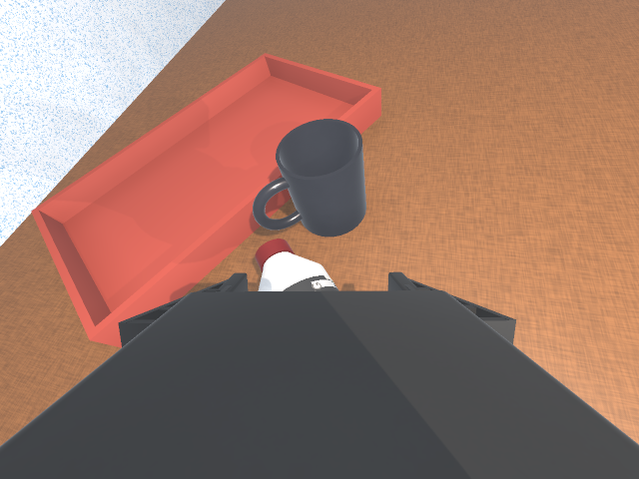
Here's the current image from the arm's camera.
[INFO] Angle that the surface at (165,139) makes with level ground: 90°
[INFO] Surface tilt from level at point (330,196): 90°
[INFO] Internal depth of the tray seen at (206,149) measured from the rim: 0.028 m
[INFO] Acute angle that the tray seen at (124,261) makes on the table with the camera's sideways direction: 47°
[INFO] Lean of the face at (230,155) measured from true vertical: 90°
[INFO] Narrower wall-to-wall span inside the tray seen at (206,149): 0.199 m
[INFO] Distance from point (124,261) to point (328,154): 0.236 m
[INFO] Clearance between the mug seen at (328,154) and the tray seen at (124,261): 0.012 m
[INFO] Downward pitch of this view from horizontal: 57°
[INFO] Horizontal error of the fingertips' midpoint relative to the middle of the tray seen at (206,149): 0.237 m
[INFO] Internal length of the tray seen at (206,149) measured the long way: 0.351 m
